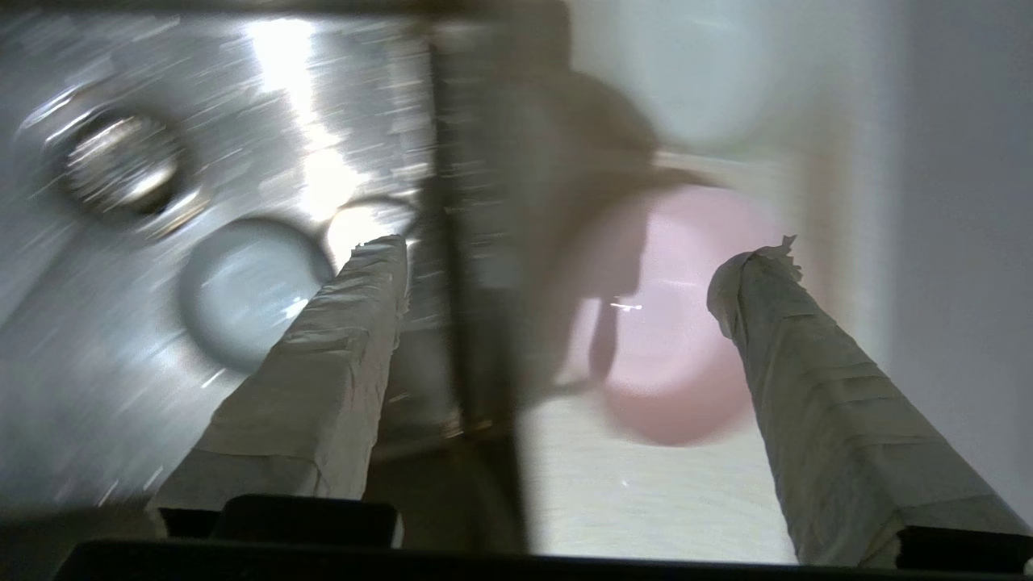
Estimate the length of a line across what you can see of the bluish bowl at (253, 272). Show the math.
Physical size: about 12.3 cm
Edges: (196, 343), (290, 227)
Apparent size = sqrt((290 - 196)^2 + (343 - 227)^2) = 149 px
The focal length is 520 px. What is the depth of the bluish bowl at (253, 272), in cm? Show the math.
Depth = focal length * physical size / apparent size = 520 * 12.3 / 149 = 42.9 cm
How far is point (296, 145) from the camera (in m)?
0.423
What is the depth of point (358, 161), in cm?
43.4
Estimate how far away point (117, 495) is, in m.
0.426
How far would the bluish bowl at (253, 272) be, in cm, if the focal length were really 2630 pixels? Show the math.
Depth = focal length * physical size / apparent size = 2630 * 12.3 / 149 = 217.1 cm
